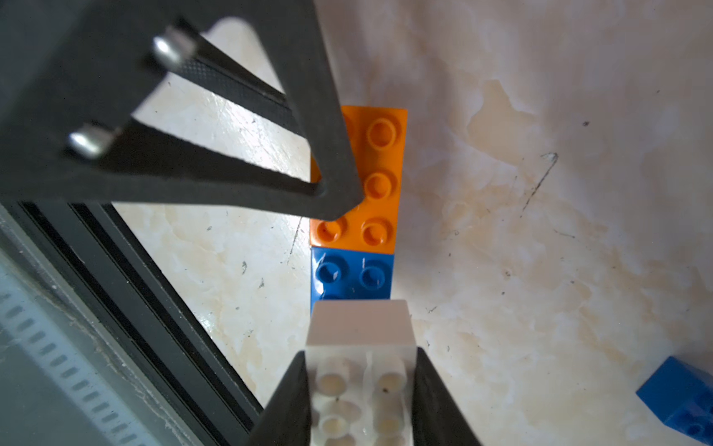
Question: How far apart are point (279, 434) and point (223, 249) in real space, point to point? Use millimeters. Roughly is fine. Leave out the unit.
Answer: 130

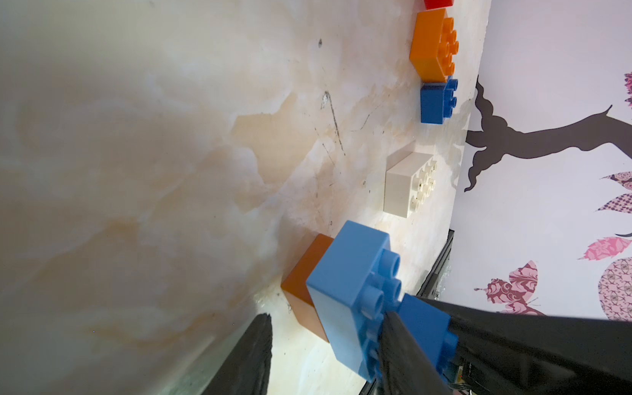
Question: How far apart are point (396, 99) and point (492, 258) in real space, point to point? Use millimeters. Roughly is fine. Leave out the unit.
Answer: 581

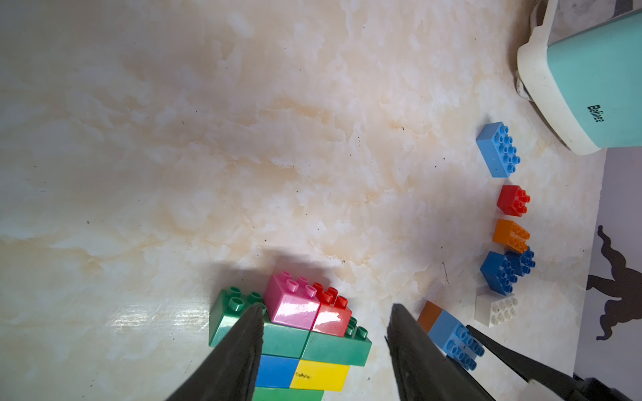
Question: How far apart are point (228, 188) and point (586, 223) in real space, point to point? Use millimeters. Roughly is fine. Leave out the unit.
Answer: 731

